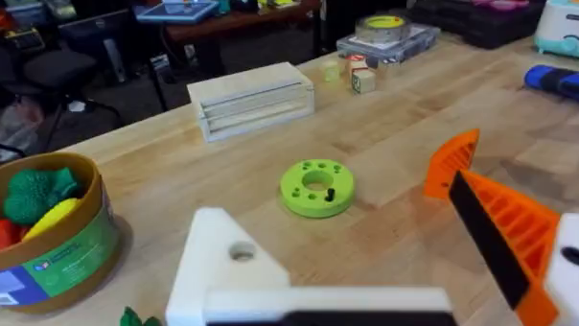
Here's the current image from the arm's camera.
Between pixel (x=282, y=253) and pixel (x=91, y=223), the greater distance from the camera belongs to pixel (x=282, y=253).
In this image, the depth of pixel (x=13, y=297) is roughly 29 cm.
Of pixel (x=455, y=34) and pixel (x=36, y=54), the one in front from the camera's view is pixel (x=455, y=34).
